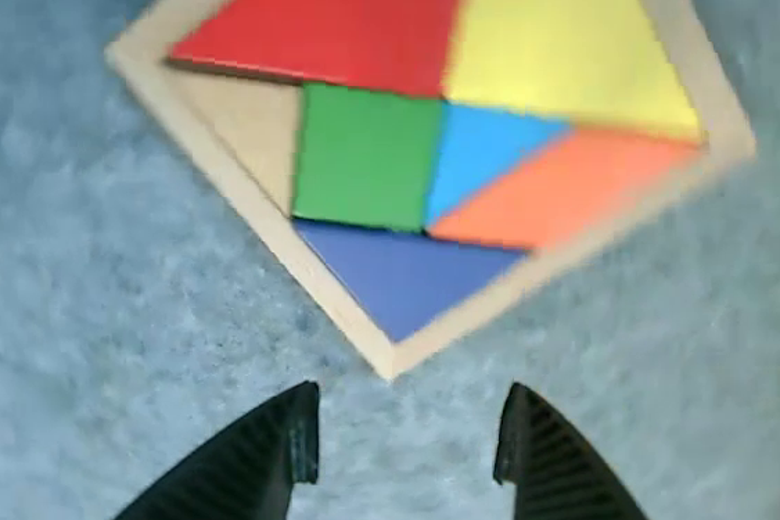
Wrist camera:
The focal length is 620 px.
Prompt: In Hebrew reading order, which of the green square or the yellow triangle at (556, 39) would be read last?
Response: the green square

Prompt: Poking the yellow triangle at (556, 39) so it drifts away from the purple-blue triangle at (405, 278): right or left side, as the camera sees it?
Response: left

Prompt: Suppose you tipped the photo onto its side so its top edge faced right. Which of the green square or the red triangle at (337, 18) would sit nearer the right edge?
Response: the red triangle

